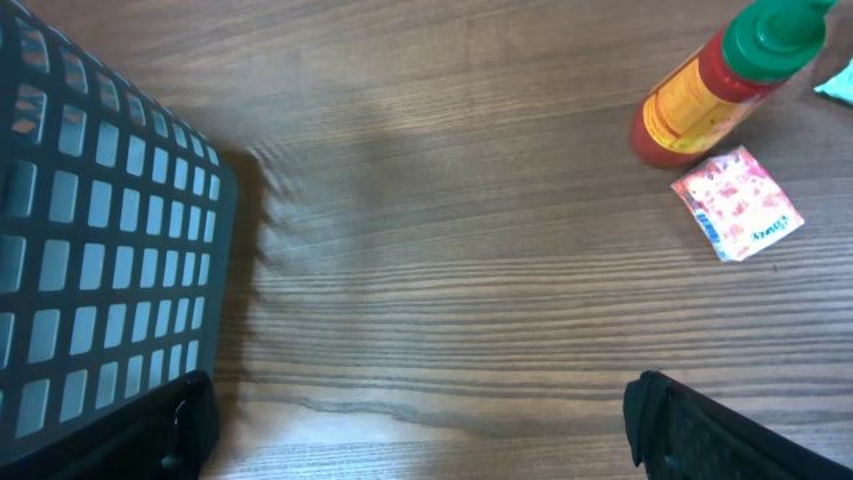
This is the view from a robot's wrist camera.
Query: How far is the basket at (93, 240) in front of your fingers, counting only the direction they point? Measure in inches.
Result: About 6.1 inches, forward only.
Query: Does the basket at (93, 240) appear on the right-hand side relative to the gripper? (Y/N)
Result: N
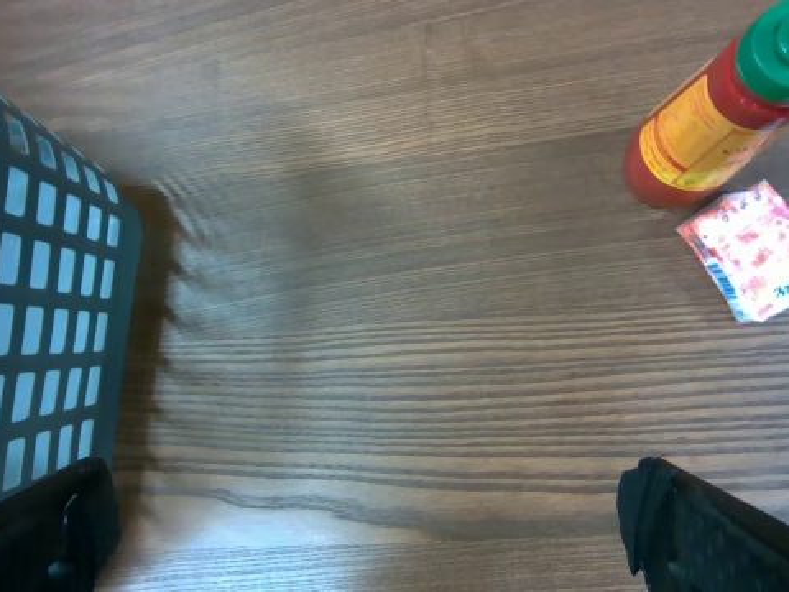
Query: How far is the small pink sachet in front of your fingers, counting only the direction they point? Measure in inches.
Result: About 9.1 inches, forward only.
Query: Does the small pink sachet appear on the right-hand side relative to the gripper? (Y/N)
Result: Y
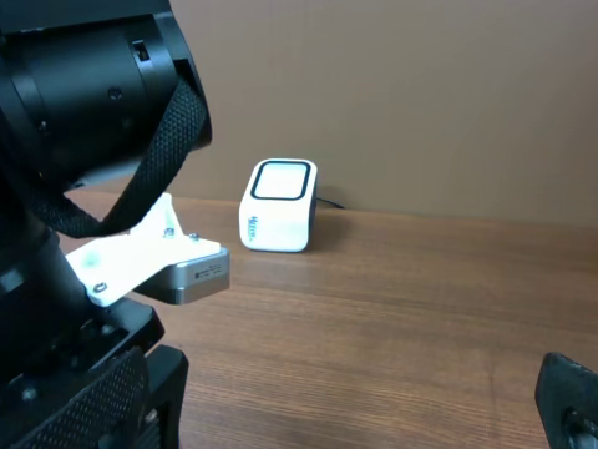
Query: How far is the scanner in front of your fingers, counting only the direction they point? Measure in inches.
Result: About 15.6 inches, forward only.
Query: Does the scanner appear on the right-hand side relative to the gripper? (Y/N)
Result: N
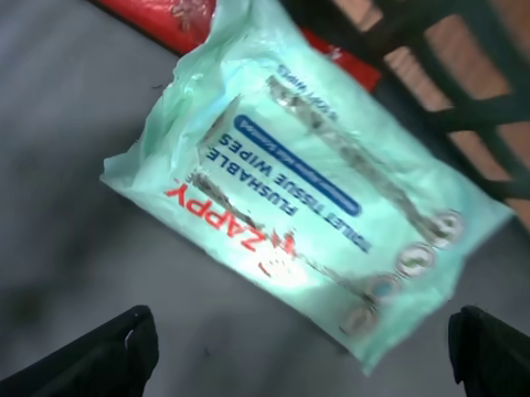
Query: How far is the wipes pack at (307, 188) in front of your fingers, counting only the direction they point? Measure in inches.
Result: About 1.2 inches, forward only.
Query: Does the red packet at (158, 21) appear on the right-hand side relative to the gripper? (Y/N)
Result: N
